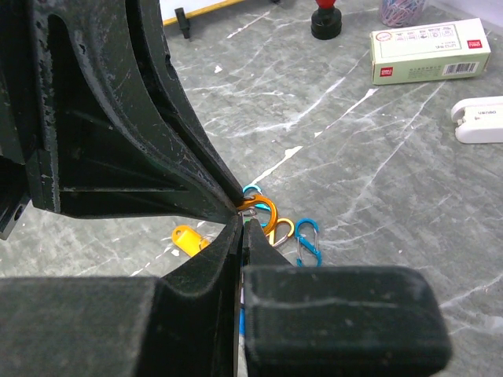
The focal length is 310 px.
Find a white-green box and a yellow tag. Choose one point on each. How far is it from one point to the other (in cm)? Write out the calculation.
White-green box: at (448, 50), depth ≈ 32.2 cm
Yellow tag: at (185, 237), depth ≈ 31.7 cm
Difference in the image plane ≈ 33.7 cm
Depth difference = 32.2 - 31.7 = 0.5 cm
Distance = sqrt(difference in the image plane^2 + depth difference^2) = sqrt(33.7^2 + 0.5^2) = 33.7 cm
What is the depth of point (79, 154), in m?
0.114
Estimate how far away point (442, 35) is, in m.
0.333
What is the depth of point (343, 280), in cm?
3.3
